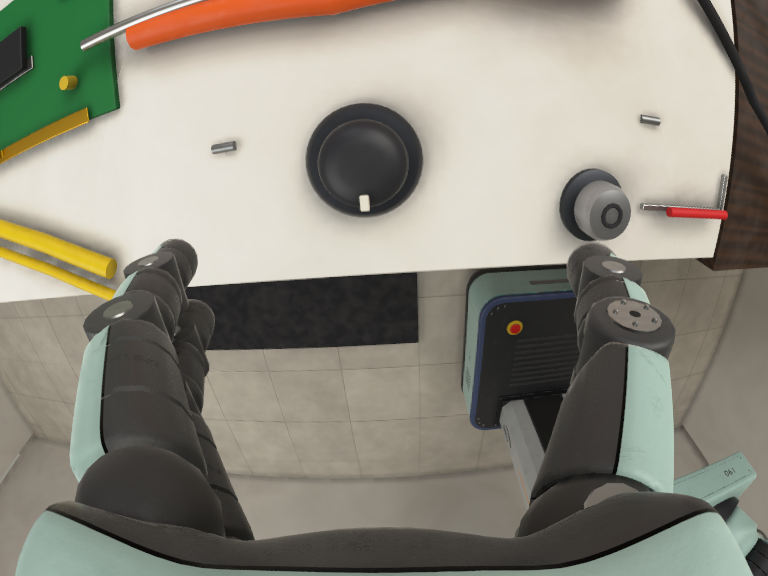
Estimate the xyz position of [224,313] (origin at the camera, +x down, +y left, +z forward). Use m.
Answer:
(0.094, 0.589, 1.294)

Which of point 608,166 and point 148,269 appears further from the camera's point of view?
point 608,166

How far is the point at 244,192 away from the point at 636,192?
1.400 feet

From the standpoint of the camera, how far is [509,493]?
159.2 centimetres

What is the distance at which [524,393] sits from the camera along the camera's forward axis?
3.792ft

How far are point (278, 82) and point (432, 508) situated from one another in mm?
1811

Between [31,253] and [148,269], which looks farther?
[31,253]

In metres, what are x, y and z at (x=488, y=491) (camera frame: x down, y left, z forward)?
(1.011, -0.519, 1.622)

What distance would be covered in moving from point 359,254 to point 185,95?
0.812 ft

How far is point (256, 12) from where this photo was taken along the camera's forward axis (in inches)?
9.70

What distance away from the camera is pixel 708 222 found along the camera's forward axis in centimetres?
35.9

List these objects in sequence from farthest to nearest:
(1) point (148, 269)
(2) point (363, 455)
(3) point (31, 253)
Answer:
(2) point (363, 455) > (3) point (31, 253) > (1) point (148, 269)

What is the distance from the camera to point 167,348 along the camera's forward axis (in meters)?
0.079

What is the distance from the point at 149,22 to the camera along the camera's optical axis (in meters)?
0.236

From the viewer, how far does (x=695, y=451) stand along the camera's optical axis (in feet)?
4.981

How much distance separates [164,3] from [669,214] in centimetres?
56.4

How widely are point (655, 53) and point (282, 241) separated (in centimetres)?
46.2

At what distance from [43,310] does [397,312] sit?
1.745m

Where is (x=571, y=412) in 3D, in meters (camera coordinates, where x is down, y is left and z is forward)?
(0.026, -0.039, 0.069)

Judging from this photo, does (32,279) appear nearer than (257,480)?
Yes

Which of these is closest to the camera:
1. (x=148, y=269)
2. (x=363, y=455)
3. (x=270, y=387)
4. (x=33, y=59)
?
(x=148, y=269)

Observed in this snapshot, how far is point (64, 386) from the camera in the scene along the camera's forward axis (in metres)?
1.545

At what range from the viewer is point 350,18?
277mm
